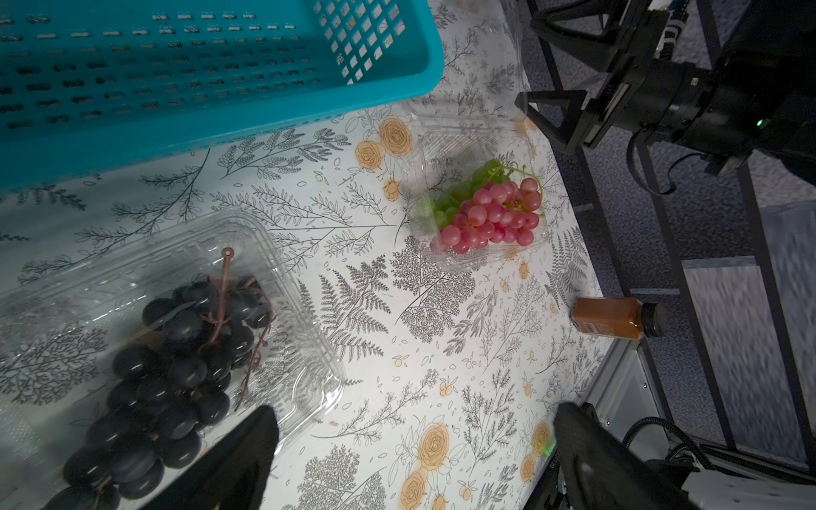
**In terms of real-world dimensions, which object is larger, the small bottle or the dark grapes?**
small bottle

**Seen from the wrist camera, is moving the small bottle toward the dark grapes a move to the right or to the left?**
left

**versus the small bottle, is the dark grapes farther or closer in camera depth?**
closer

